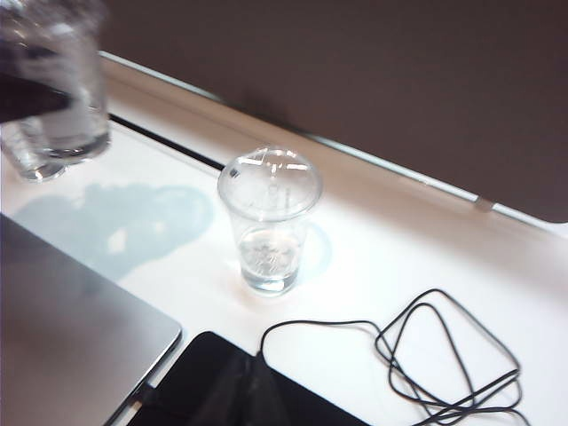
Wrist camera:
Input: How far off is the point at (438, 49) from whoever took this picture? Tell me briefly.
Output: Looks like 0.443 metres.
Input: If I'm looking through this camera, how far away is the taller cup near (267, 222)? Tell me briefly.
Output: Looks like 0.339 metres.
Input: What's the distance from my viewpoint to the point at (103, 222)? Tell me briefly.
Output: Approximately 0.518 metres.
